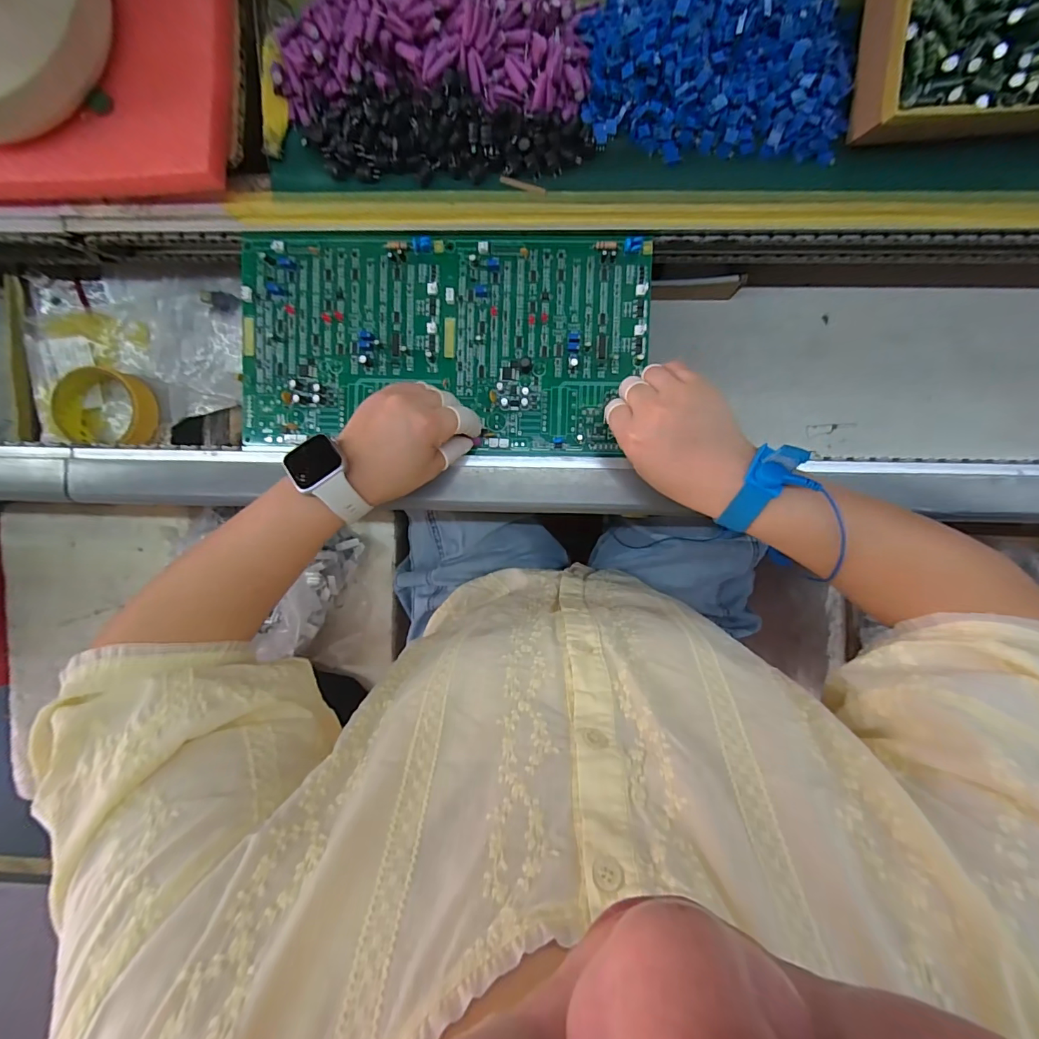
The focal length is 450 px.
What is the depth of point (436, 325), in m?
0.386
